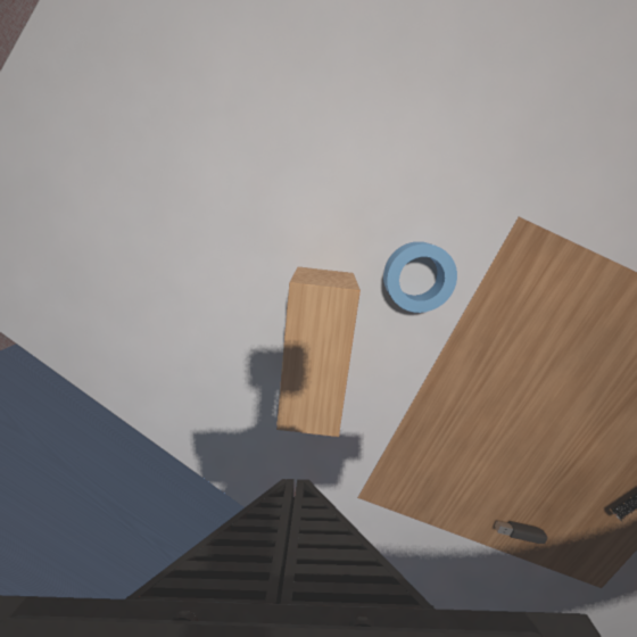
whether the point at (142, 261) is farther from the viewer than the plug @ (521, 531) Nope
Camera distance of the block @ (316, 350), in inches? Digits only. 8.9
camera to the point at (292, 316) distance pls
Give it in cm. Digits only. 22.0
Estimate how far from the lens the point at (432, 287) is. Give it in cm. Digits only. 27.4
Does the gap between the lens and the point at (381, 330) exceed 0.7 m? Nope
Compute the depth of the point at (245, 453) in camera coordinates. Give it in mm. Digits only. 324
